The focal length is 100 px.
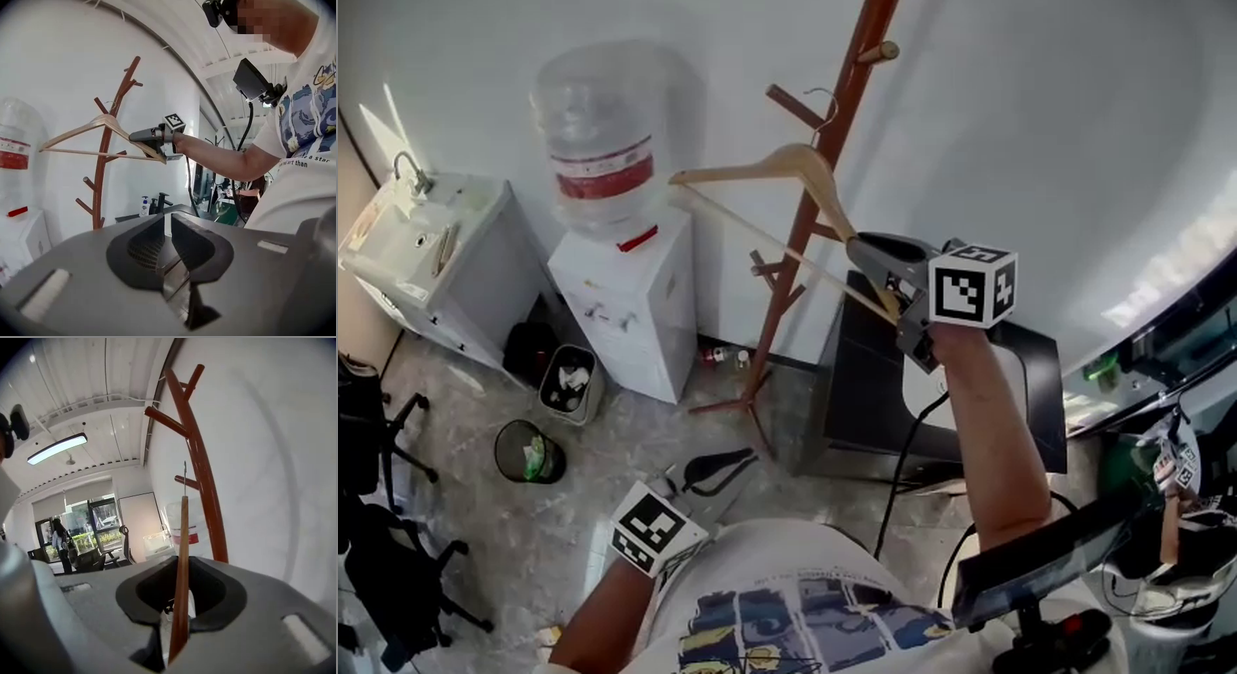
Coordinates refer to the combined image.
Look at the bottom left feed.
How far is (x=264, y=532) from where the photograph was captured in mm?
271

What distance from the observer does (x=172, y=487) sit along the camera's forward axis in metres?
1.18

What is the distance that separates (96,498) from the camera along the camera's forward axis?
3009mm

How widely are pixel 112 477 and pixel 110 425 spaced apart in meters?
1.76

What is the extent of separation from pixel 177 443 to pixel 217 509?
34.56 inches

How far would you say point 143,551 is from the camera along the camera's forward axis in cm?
235.0

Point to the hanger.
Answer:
[184,528]

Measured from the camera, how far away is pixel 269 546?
0.25 meters

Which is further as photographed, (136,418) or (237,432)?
(136,418)

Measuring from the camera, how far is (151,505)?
2.66 m

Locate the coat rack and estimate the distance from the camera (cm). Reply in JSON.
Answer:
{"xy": [203, 489], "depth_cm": 17.0}

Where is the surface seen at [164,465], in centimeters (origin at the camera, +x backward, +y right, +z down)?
(-129.8, -4.9, -55.9)

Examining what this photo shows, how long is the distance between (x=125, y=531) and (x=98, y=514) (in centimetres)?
191.5

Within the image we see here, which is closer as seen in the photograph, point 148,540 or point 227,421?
point 227,421

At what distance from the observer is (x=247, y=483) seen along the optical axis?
1.019 ft

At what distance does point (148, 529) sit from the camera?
8.206 ft

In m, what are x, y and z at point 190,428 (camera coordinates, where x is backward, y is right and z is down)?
(-0.160, 0.040, -0.151)

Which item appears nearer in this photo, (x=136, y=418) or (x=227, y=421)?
(x=227, y=421)

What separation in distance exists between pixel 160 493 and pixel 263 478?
5.706 feet
